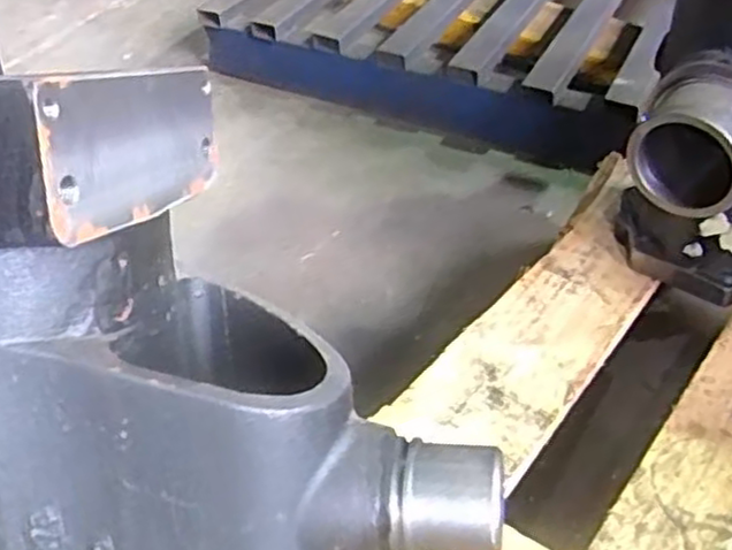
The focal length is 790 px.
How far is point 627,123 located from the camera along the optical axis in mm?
1087

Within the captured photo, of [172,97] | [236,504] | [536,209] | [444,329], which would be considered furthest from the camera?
[536,209]

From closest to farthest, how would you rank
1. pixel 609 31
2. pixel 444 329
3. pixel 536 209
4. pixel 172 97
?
pixel 172 97
pixel 444 329
pixel 536 209
pixel 609 31

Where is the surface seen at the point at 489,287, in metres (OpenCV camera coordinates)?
(0.155, 0.014, 0.991)

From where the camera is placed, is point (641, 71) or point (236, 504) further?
point (641, 71)

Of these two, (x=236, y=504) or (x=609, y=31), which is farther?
(x=609, y=31)

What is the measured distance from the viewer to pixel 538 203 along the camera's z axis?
1139 millimetres

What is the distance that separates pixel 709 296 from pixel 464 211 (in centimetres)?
43.0

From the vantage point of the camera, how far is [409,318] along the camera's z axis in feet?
3.253

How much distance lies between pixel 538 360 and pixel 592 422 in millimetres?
164

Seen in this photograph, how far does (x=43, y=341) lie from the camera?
347mm

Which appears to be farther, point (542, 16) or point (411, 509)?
point (542, 16)

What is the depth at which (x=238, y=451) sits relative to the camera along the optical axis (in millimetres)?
354

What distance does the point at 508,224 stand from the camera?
43.99 inches

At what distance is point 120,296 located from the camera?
0.370 meters

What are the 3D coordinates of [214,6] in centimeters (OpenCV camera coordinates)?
(-27.1, -48.2, 139.3)

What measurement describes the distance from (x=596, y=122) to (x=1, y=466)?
0.975 meters

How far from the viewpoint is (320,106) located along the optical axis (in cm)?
137.9

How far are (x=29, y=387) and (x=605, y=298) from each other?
2.028 ft

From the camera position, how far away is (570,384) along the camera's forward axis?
0.753 meters

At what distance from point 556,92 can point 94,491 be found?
100.3 centimetres

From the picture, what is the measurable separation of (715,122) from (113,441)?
506mm

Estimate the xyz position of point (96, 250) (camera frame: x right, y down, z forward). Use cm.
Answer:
(-12.0, -1.2, 35.6)
